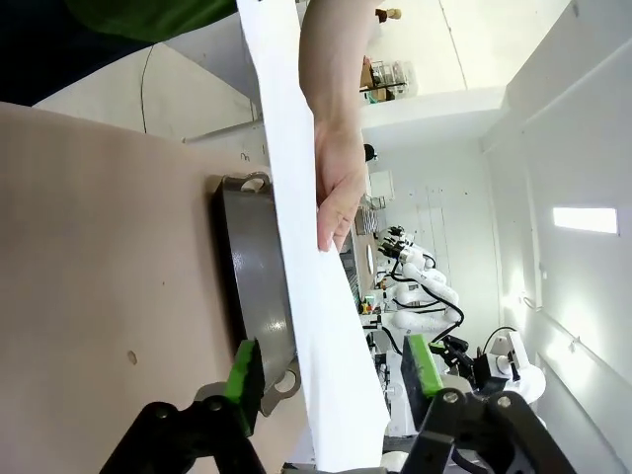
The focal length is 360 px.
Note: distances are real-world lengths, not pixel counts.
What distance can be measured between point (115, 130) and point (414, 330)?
2016mm

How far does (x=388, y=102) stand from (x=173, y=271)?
3655 millimetres

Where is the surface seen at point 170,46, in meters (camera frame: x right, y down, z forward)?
(-0.878, -1.208, 1.736)

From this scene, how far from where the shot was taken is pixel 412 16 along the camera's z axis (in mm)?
4140

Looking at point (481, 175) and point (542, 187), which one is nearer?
point (542, 187)

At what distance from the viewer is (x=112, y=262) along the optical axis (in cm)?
30.9

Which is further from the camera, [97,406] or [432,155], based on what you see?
[432,155]

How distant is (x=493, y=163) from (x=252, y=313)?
187.52 inches

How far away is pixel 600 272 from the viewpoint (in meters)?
2.062

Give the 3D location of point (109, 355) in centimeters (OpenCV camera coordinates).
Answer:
(-19.7, 9.7, 28.5)

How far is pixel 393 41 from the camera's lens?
4.272m

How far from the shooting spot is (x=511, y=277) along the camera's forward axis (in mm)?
4289

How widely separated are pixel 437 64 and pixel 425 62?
0.176m

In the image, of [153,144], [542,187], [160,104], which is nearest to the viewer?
[153,144]

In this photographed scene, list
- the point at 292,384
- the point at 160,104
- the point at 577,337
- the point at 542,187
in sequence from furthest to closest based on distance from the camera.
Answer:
1. the point at 542,187
2. the point at 577,337
3. the point at 160,104
4. the point at 292,384

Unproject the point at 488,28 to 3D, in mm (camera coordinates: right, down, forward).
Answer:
(2317, -3062, 3822)

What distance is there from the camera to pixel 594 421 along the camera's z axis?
2.004 metres

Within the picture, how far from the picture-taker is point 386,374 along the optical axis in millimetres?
2256

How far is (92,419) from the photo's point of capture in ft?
0.806

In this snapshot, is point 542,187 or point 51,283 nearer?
point 51,283

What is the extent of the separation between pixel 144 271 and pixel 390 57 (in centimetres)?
491.0

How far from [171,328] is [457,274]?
5.024 meters

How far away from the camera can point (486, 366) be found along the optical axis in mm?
577
